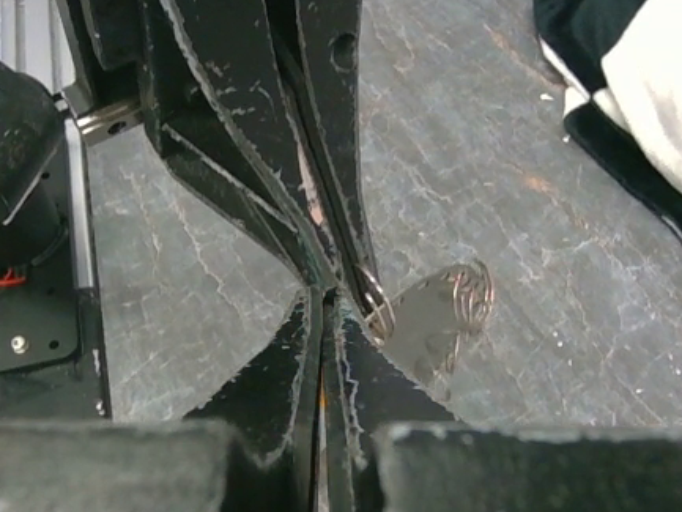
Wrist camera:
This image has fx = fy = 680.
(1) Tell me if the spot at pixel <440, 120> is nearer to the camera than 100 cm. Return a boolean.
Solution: True
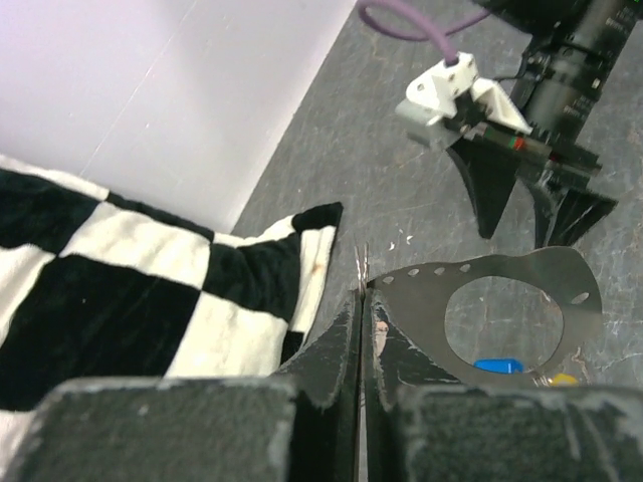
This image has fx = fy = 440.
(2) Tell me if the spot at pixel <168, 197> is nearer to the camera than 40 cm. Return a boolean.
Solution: False
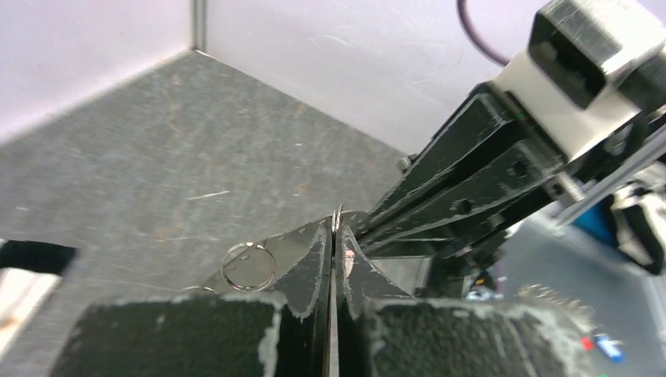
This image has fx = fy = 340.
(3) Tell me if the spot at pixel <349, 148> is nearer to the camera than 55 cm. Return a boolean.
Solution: False
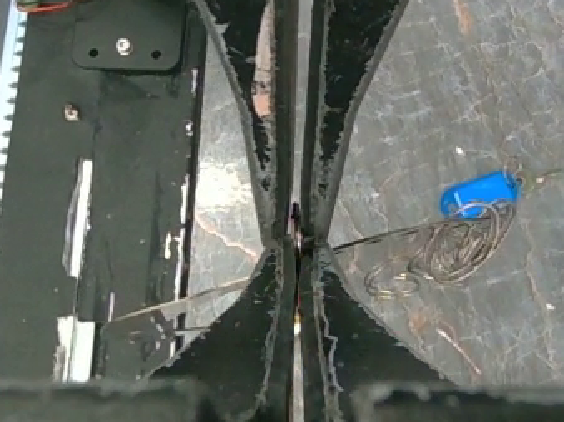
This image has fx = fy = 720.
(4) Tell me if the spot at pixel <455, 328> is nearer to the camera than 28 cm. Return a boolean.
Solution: False
